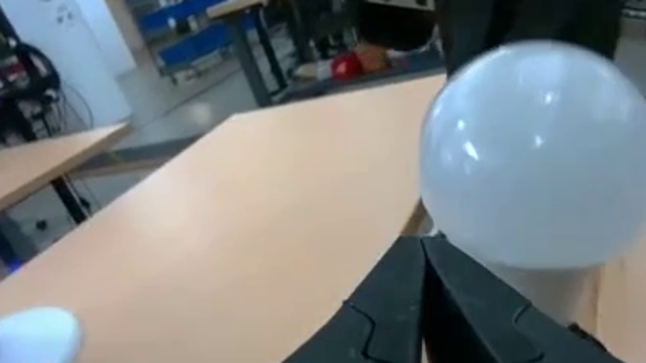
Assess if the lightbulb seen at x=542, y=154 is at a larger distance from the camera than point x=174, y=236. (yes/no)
no
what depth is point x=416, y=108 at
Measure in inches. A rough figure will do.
roughly 39 in
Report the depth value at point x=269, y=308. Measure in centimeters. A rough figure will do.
roughly 59 cm
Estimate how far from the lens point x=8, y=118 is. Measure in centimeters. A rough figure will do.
roughly 238 cm
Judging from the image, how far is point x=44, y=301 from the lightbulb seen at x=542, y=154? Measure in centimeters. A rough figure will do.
roughly 84 cm
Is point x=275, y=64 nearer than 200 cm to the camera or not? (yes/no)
no
